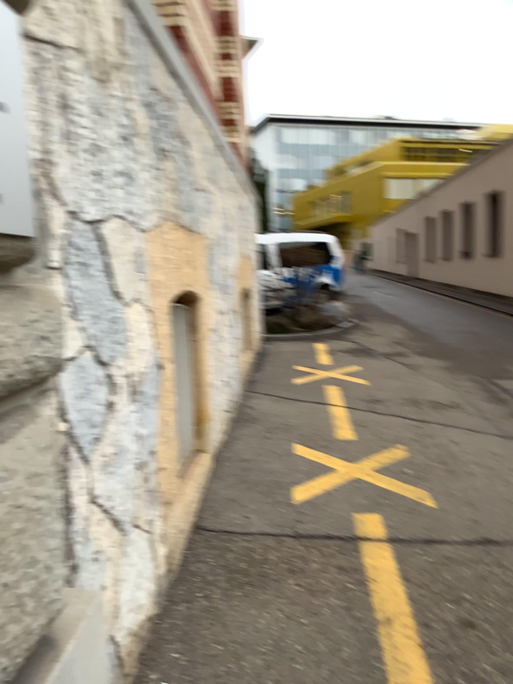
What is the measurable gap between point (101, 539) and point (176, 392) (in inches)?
52.6

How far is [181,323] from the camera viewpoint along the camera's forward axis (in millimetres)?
3145

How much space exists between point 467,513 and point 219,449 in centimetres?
169

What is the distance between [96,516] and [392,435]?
312cm

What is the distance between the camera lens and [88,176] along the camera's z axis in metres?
1.58

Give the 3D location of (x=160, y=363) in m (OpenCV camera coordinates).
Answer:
(-0.41, 0.12, 2.41)

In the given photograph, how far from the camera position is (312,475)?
3613 mm

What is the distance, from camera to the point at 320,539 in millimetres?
2818

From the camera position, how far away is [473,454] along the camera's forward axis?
3.92 m

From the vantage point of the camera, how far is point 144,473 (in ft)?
6.77

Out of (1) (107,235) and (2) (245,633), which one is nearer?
(1) (107,235)

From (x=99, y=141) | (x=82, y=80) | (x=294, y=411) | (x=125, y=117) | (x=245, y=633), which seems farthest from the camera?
(x=294, y=411)

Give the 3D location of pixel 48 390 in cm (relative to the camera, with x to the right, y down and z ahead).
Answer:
(-45, 12, 121)

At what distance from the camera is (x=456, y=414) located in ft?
15.9

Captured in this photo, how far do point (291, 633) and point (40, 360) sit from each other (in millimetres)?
1575

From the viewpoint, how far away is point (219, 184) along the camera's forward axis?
13.5ft

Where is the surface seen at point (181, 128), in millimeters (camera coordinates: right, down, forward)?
(-378, -1058, 2891)

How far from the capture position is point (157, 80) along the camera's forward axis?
2381 mm

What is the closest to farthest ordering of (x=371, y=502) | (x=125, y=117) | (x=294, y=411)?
(x=125, y=117) → (x=371, y=502) → (x=294, y=411)

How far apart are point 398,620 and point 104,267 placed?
1.73m

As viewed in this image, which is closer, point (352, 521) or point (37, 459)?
point (37, 459)

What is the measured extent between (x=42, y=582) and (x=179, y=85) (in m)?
2.54

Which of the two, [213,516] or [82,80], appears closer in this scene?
[82,80]
